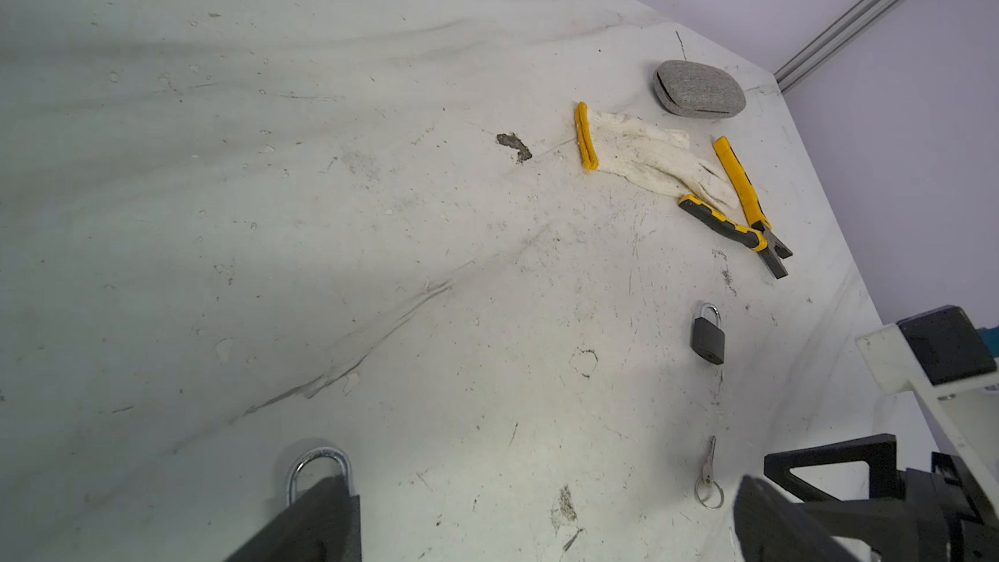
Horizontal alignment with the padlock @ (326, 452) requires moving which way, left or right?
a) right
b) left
b
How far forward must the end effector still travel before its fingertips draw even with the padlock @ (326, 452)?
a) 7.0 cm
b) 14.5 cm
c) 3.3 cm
a
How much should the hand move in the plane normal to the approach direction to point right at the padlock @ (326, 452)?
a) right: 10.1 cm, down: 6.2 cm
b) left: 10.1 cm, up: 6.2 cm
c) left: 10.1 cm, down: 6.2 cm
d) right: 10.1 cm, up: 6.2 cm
c
